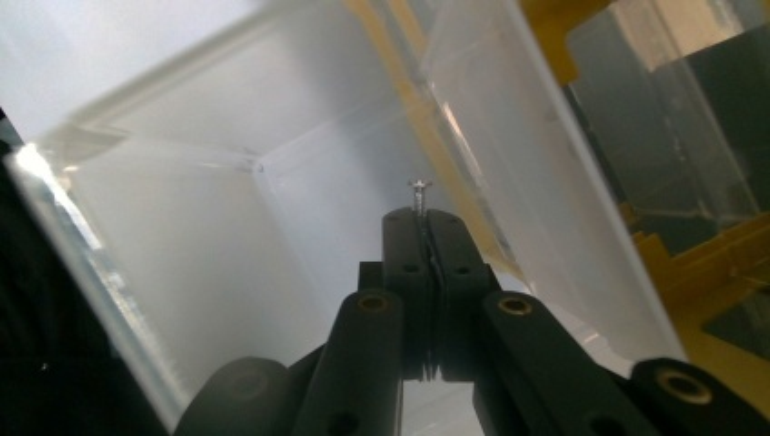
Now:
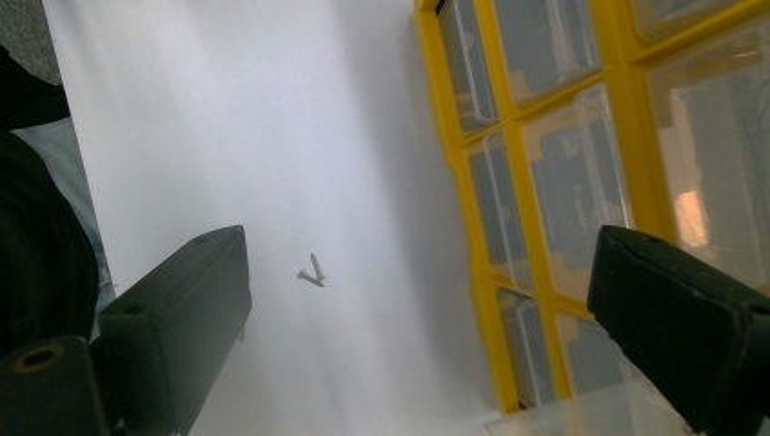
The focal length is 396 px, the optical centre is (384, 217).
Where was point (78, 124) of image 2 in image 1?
out of view
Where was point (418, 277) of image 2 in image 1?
[357, 142]
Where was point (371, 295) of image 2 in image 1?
[314, 173]
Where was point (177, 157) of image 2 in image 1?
[89, 91]
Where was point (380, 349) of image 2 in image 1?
[340, 225]
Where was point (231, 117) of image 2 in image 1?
[125, 37]
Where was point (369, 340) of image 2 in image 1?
[326, 219]
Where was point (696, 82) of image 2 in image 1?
out of view
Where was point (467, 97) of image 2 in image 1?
out of view
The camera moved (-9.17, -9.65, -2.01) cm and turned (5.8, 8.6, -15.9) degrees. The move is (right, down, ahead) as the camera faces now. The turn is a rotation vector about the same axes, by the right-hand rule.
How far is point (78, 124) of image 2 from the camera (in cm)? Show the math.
Same point in image 1: out of view, so can't triangulate
Depth by eye ≈ 31.4 cm
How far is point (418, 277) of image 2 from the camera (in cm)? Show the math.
Same point in image 1: (357, 142)
Lens distortion: small
With the camera's turn undone = (357, 142) rotated by (-5.8, -8.6, 15.9) degrees = (314, 169)
Parallax in y = 169 - 277 = -108 px
Pixels from centre = 169 - 217 = -48 px
Depth = (focal length * move down - pixels from centre * move ahead) / parallax = (396 * (-9.65) - (-48) * (-2.01)) / (-108) = (-3821.4 - 96.48) / (-108) = -3917.88 / (-108) = 36.3 cm
